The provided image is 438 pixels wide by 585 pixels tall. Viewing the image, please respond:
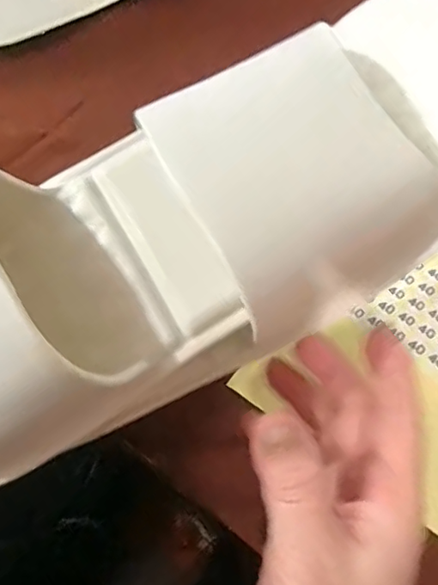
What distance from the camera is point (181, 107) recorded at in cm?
23.7

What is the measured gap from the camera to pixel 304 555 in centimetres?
20.2

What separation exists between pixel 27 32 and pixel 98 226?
32.2 centimetres

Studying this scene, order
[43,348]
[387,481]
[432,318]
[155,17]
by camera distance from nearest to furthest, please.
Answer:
[43,348]
[387,481]
[432,318]
[155,17]

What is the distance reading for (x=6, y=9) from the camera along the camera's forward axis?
47.3 cm

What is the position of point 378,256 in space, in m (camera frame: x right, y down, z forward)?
(0.061, -0.013, 0.226)

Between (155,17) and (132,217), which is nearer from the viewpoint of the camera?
(132,217)

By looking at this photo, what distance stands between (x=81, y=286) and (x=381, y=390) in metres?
0.135

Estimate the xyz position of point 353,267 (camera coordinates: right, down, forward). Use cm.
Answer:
(5.2, -0.9, 22.7)

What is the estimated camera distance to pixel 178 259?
0.228 metres

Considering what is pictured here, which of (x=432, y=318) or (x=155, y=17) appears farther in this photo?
(x=155, y=17)

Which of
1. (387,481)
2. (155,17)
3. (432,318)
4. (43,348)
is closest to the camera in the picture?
(43,348)

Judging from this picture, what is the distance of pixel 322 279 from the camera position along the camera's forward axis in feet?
0.746

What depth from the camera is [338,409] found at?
0.262m

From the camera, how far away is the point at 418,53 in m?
0.248

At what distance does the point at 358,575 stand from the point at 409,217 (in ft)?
0.428

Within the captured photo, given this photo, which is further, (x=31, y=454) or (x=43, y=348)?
(x=31, y=454)

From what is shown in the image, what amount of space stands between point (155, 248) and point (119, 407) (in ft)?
0.219

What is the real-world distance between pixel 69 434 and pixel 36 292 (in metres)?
0.061

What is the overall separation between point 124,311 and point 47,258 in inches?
1.63

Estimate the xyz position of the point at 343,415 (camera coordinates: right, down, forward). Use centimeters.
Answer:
(5.5, 5.6, 25.9)

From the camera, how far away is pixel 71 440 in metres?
0.225

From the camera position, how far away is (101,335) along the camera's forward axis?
9.03 inches
